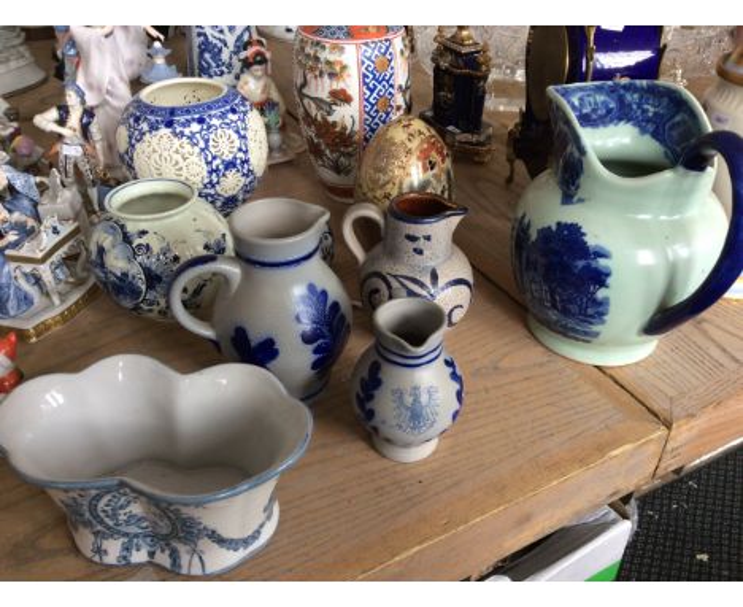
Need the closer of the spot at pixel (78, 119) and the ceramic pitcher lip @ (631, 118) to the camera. ceramic pitcher lip @ (631, 118)
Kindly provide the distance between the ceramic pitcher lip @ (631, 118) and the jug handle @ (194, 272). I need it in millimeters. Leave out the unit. 396
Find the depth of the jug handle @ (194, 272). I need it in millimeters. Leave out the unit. 921
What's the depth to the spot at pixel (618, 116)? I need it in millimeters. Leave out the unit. 990
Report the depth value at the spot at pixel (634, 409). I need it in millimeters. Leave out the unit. 964
